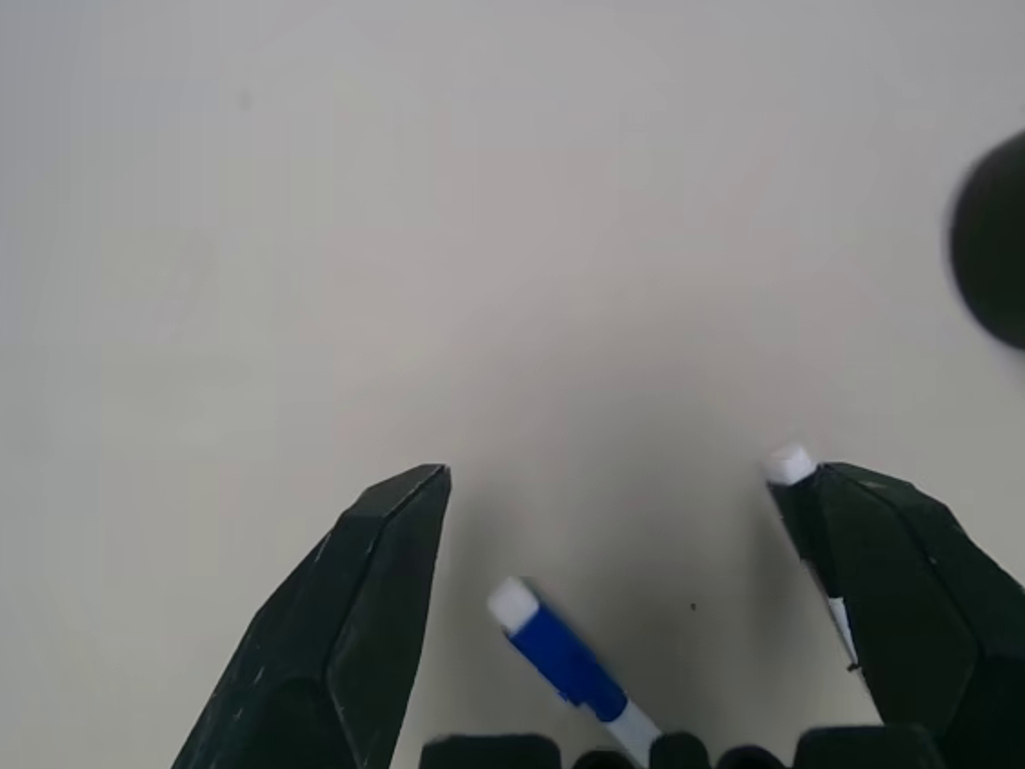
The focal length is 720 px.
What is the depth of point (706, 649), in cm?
18.7
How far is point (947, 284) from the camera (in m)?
0.204
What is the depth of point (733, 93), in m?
0.189
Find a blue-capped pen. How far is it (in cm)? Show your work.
Location: (540, 635)
Edge pixels: (558, 690), (594, 657)
Size in the image = √((594 - 558)² + (690 - 657)²) = 49 px
Real size ≈ 1.2 cm
Distance from the camera = focal length × real size / size in the image = 720 × 1.2 / 49 = 17.6 cm
